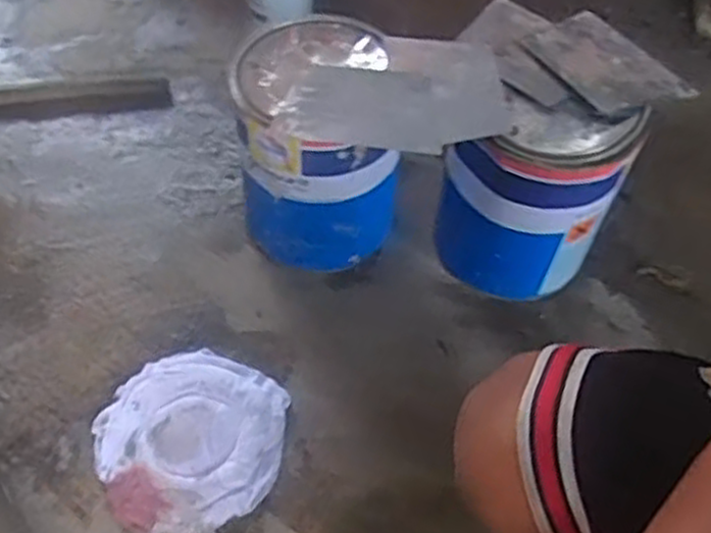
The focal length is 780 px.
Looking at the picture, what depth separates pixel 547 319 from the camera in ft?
2.65

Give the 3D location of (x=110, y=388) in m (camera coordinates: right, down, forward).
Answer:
(-0.233, 0.116, 0.736)

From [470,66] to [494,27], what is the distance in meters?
0.06

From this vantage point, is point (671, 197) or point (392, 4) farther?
point (392, 4)

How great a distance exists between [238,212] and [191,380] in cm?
21.4

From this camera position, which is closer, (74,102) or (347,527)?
(347,527)

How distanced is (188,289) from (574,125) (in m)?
0.41

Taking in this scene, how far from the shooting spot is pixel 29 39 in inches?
38.75

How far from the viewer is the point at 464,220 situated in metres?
0.75

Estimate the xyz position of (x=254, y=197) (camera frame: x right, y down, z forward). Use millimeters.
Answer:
(-99, -68, 764)

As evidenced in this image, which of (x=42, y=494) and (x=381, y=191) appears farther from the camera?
(x=381, y=191)

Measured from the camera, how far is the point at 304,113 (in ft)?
2.20

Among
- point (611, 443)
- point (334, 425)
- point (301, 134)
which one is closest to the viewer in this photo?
point (611, 443)

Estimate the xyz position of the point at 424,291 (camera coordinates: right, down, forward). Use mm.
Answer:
(71, 26, 813)

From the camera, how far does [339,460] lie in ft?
2.33

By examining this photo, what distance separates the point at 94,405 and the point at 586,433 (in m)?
0.52

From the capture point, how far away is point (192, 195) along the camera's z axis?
872 mm

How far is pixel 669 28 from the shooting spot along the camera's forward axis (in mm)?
1062

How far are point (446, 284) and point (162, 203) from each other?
32.4 cm

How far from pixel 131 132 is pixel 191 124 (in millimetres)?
71

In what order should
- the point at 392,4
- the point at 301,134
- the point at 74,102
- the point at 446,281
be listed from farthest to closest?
1. the point at 392,4
2. the point at 74,102
3. the point at 446,281
4. the point at 301,134

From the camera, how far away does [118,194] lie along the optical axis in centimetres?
86.5

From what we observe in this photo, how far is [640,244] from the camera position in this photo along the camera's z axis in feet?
2.84
